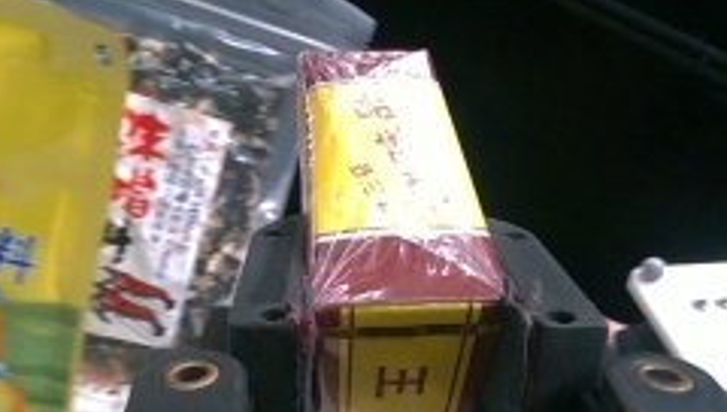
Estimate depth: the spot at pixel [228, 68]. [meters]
Somewhere near 0.302 meters.
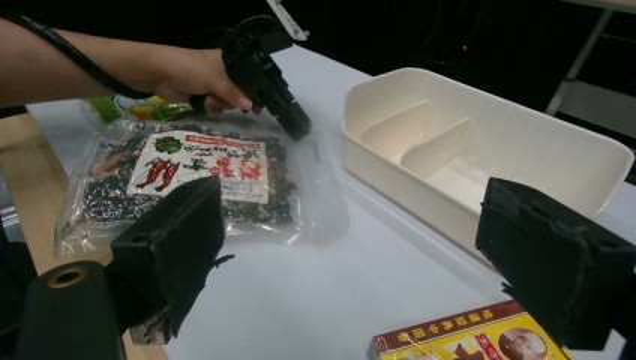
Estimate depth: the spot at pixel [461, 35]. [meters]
Somewhere near 1.810 meters.
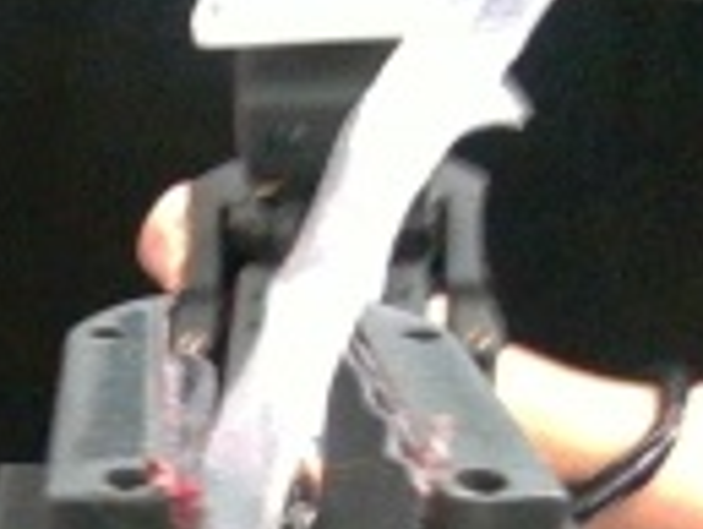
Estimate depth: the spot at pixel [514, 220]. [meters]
Somewhere near 1.349 meters.
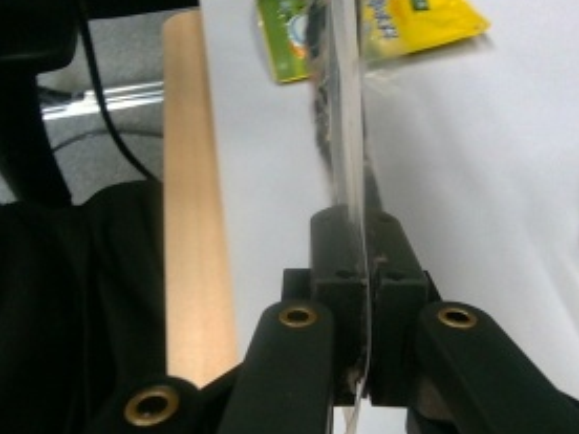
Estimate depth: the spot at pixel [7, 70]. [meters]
Somewhere near 0.404 meters.
